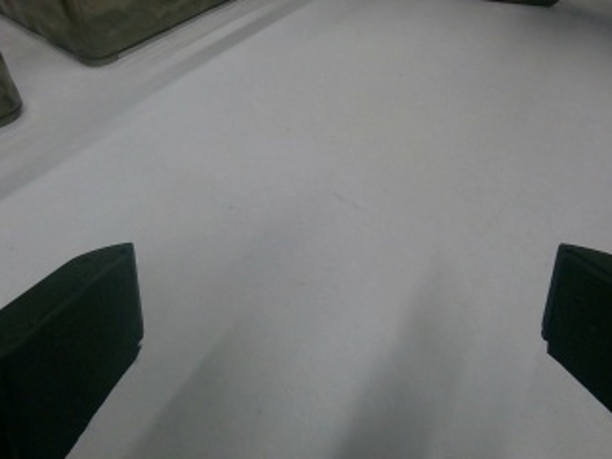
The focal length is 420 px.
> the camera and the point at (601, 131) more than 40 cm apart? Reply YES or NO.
NO
